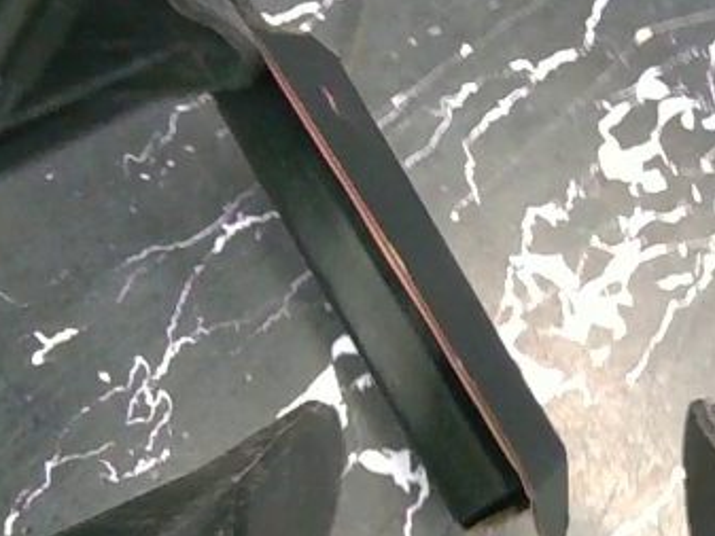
* **pixel (601, 223) depth (from camera):** 0.306 m
* **pixel (391, 282) observed depth:** 0.223 m
* **nearer item, pixel (329, 217) vs pixel (134, 172):** pixel (329, 217)
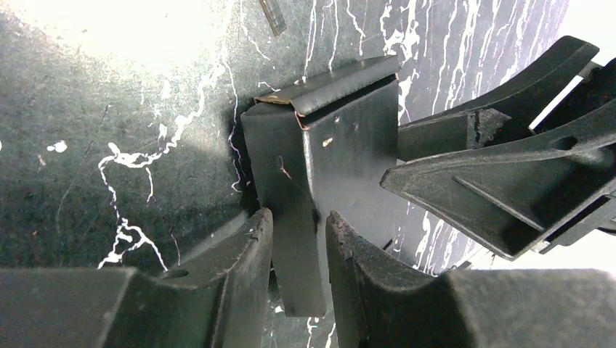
* **pixel (574, 223) depth (from camera):** 0.153 m
* **pixel (198, 198) observed depth:** 0.136 m
* **nearer item, pixel (39, 132) vs pixel (416, 57):** pixel (39, 132)
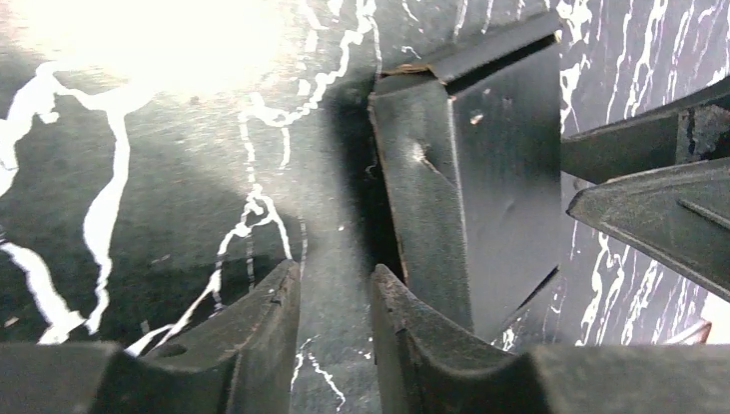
* **pixel (118, 325) depth (from camera):** 0.121 m
* **pixel (517, 347) observed depth:** 0.284 m
* **nearer item, pixel (423, 250) vs pixel (176, 355):** pixel (176, 355)
